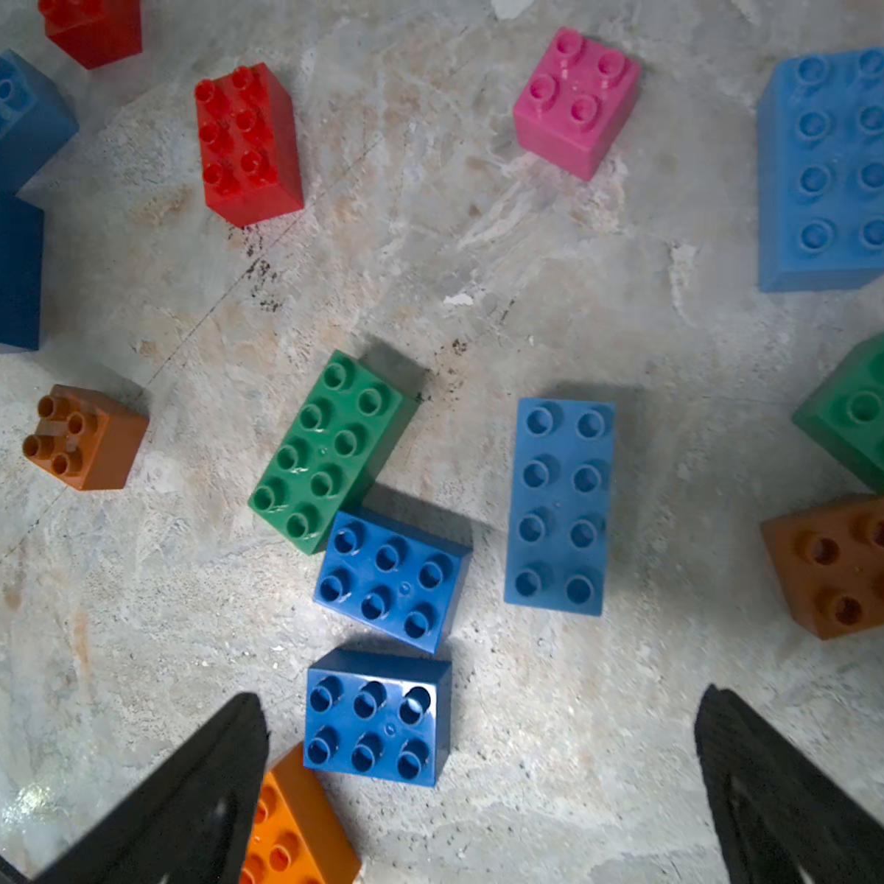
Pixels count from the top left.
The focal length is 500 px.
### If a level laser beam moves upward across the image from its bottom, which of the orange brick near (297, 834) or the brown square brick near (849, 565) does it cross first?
the orange brick

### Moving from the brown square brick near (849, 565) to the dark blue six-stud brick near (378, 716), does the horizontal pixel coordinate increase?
no

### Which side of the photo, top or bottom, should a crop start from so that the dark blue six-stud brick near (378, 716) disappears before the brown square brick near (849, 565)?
bottom

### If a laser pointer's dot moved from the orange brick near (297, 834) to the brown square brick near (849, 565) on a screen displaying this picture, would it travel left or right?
right

